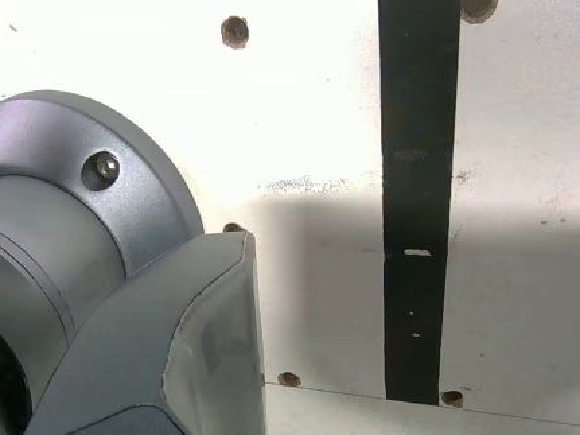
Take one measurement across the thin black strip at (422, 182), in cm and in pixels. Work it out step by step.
Physical size ≈ 2.0 cm
Endpoints: (382, 180), (451, 184)
Size in pixels = √((451 - 382)² + (184 - 180)²) = 69 px
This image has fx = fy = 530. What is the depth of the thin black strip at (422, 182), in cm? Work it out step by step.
Depth = focal length · physical size / size in pixels = 530 · 2.0 / 69 = 15.4 cm
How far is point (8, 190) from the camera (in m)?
0.165
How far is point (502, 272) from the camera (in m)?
0.165
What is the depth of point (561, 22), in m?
0.124
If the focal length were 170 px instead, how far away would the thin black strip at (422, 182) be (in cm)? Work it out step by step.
Depth = focal length · physical size / size in pixels = 170 · 2.0 / 69 = 4.9 cm
